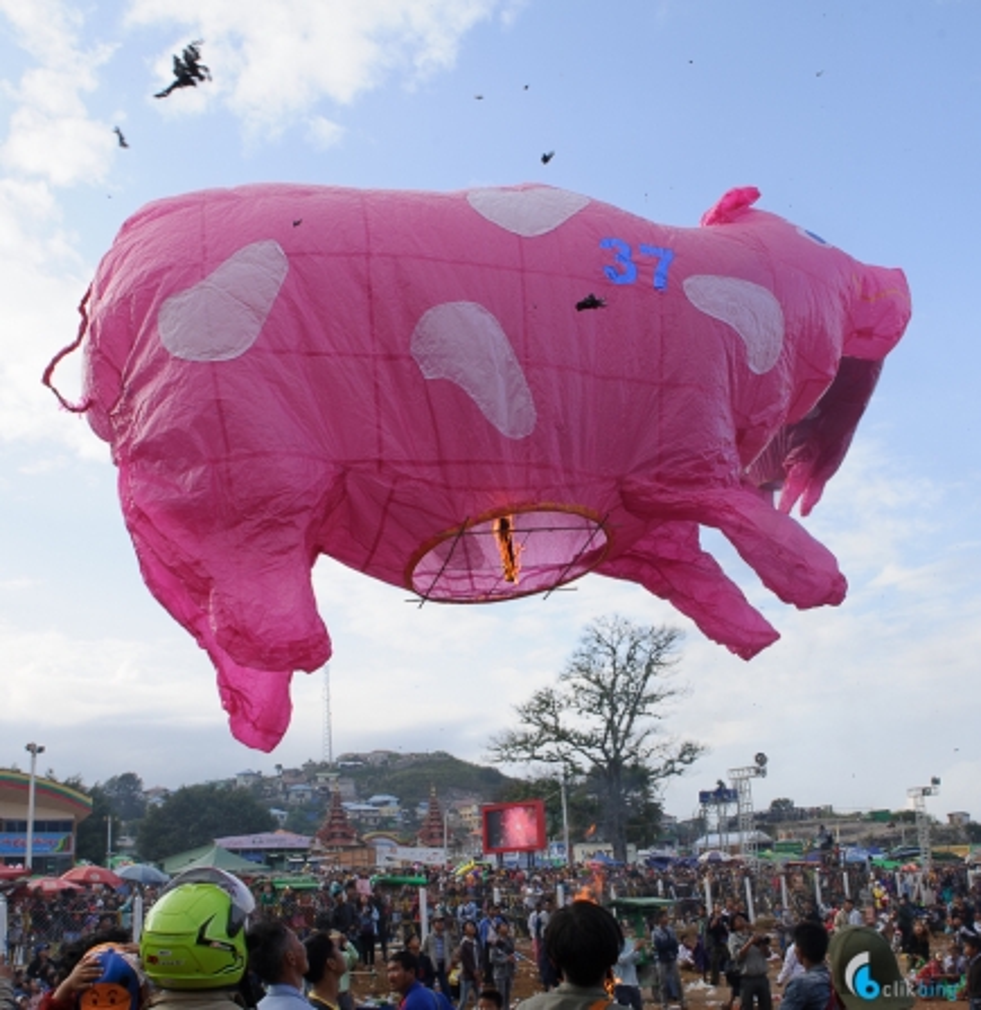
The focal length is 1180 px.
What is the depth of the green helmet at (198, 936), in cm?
233.6
